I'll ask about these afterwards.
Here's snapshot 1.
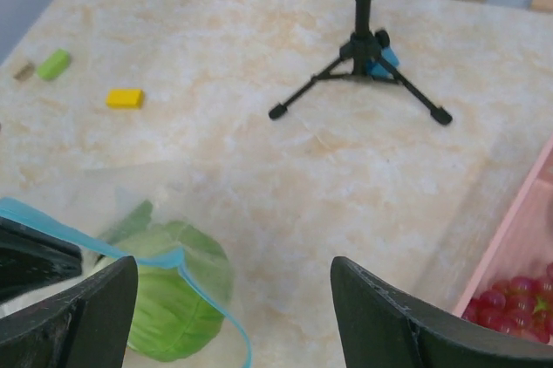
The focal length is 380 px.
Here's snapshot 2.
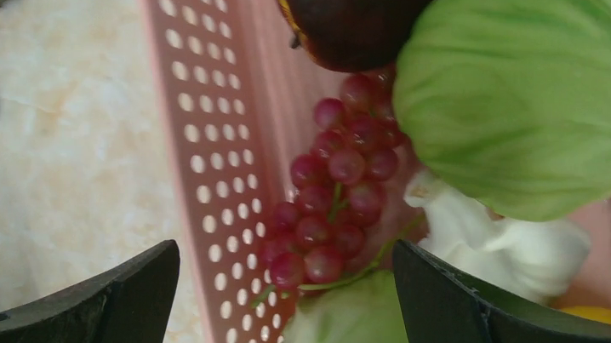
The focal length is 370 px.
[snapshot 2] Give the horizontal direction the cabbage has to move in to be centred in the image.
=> left
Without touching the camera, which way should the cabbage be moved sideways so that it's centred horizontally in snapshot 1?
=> right
